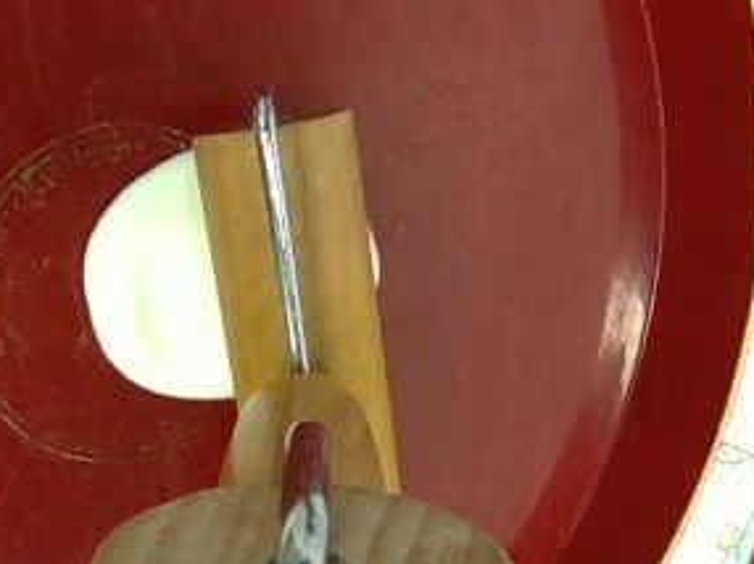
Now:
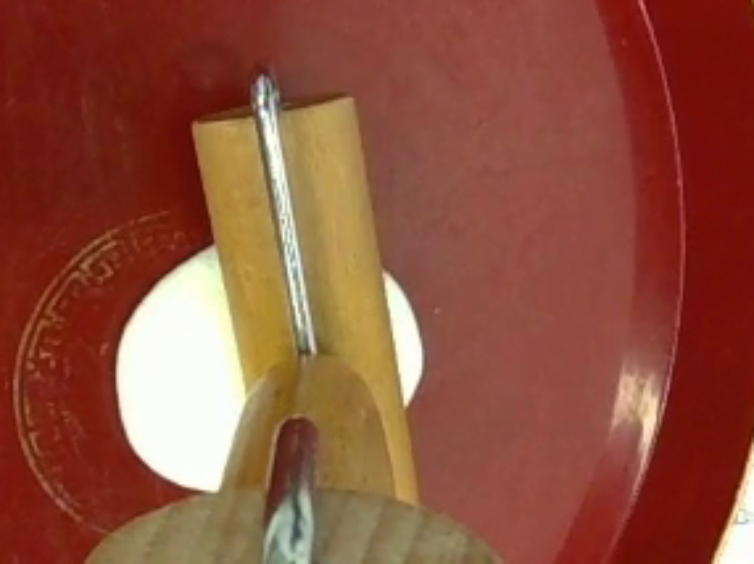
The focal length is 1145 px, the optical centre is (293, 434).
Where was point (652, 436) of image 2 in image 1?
[633, 369]
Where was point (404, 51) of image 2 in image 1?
out of view
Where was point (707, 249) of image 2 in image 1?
[689, 170]
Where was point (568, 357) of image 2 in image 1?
[542, 282]
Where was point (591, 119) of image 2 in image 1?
[562, 34]
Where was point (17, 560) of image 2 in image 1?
out of view
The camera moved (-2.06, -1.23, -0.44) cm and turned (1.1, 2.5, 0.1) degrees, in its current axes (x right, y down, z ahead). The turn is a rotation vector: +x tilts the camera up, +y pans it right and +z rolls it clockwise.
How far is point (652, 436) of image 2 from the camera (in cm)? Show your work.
Match in image 1: (633, 369)
Lens distortion: small
Without the rotation = (633, 369) rotated by (-1.1, -2.5, -0.1) degrees = (579, 391)
Disparity in x = 579 − 652 = -73 px
Pixels from centre = 579 − 293 = 286 px
Depth = (focal length × move right − pixels from centre × move ahead) / disparity = (1145 × (-2.06) − 286 × (-0.44)) / (-73) = (-2358.7 − (-125.84)) / (-73) = -2232.86 / (-73) = 30.6 cm
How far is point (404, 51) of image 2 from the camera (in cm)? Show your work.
Match in image 1: out of view, so can't triangulate
Estimated depth ≈ 24.1 cm
